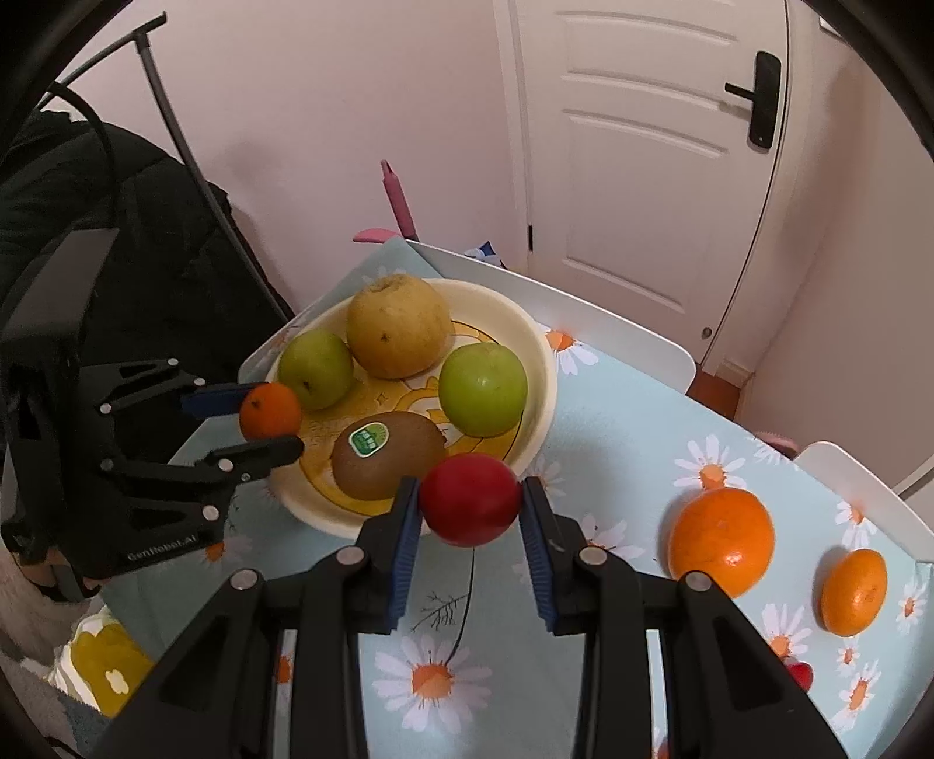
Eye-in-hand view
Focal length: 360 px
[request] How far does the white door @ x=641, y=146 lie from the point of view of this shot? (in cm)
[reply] 69.6 centimetres
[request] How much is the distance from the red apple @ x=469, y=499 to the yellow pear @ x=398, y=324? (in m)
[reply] 0.129 metres
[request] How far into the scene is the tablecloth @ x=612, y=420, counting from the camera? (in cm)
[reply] 21.1 centimetres
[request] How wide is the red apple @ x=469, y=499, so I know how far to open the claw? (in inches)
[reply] 1.2 inches
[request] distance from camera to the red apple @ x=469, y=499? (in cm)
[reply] 10.6 centimetres
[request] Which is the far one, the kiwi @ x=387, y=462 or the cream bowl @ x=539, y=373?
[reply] the cream bowl
